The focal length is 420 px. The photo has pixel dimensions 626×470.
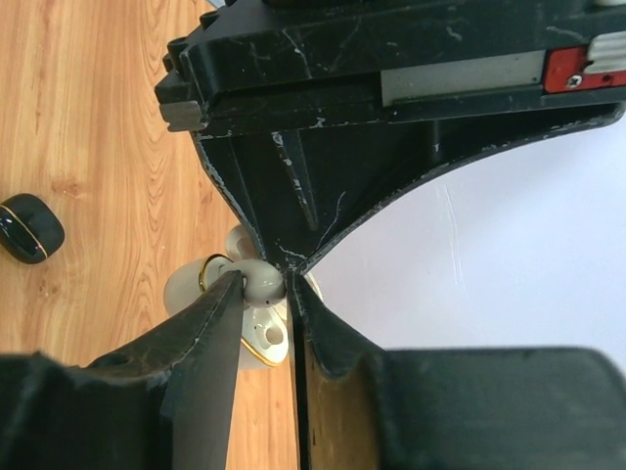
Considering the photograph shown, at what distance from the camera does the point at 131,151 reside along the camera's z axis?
431 mm

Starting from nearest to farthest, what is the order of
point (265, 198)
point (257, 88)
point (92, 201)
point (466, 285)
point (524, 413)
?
point (524, 413), point (257, 88), point (265, 198), point (92, 201), point (466, 285)

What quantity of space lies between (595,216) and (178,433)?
1.951ft

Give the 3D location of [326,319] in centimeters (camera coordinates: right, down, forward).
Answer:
(0.3, 2.0, 9.8)

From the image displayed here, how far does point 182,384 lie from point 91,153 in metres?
0.389

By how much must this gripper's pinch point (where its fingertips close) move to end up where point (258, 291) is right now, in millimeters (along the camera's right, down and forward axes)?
(-2, 3, 2)

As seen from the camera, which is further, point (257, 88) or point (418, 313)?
point (418, 313)

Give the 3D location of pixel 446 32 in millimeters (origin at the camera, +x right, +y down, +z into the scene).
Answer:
(23, -35, 75)

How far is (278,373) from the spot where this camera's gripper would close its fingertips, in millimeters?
485

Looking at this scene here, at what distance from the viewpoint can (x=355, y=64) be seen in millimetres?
80

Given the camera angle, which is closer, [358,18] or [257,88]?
[358,18]

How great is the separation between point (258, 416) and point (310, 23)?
21.67 inches

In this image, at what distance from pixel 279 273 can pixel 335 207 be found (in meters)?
0.037

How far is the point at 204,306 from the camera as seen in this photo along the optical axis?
0.105m

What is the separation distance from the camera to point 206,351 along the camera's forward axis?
8.5 centimetres

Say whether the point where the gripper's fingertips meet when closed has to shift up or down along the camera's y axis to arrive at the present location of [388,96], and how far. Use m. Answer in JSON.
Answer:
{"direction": "up", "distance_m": 0.046}

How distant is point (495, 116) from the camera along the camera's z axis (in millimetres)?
102

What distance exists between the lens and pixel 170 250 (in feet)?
1.504

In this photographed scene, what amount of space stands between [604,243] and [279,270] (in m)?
0.512

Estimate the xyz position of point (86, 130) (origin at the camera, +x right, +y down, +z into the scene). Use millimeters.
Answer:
(-219, -101, 388)

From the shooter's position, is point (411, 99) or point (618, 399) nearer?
point (618, 399)

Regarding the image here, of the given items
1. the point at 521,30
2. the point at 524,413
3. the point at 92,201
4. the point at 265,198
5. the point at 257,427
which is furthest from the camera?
the point at 257,427

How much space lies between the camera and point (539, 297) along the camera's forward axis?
1.797 feet

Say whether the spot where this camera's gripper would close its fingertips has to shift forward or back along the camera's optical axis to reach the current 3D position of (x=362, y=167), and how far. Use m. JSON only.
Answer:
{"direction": "back", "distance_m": 0.025}

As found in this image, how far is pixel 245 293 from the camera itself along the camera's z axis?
0.149 meters

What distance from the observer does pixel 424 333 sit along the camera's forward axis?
609 mm
